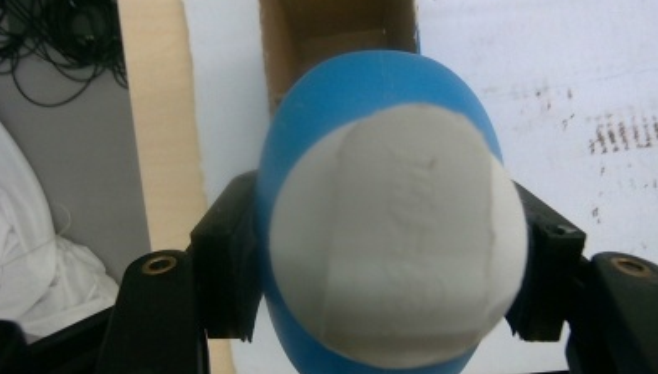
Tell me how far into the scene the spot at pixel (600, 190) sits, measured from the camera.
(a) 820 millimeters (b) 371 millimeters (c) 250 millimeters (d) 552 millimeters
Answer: (b)
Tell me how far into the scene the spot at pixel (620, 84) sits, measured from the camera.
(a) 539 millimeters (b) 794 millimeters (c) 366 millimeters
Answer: (c)
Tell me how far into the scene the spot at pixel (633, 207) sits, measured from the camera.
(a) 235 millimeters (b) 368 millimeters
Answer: (b)
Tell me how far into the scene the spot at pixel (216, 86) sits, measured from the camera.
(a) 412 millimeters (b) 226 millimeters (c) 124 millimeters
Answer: (a)
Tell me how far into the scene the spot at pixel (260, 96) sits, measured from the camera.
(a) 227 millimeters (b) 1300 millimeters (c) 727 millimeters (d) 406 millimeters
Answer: (d)
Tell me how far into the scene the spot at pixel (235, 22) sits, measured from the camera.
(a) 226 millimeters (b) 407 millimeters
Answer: (b)
